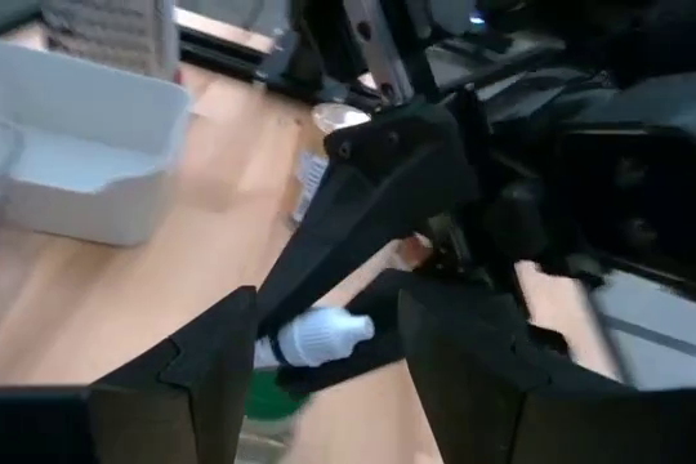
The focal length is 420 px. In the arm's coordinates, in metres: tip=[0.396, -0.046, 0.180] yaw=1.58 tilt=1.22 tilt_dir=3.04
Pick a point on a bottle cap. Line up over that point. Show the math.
Bottle cap: pixel (326, 334)
Spot straight below the gripper: (314, 338)
Offset right in the image ≈ 0.003 m
Offset up in the image ≈ 0.001 m
Image right, in the arm's axes = (cos(yaw), sin(yaw)) = (cos(1.58), sin(1.58)) = (-0.009, 1.000)
Image up, in the arm's axes = (-sin(yaw), cos(yaw)) = (-1.000, -0.009)
Move = offset right · image right + offset up · image up = 0.003 · (-0.009, 1.000) + 0.001 · (-1.000, -0.009) = (-0.001, 0.003) m
New position = tip + move = (0.396, -0.046) + (-0.001, 0.003) = (0.395, -0.043) m
Distance to move = √((-0.001)² + 0.003²) = 0.003 m
Lined up already (within 0.02 m)? 0.003 < 0.02, so yes
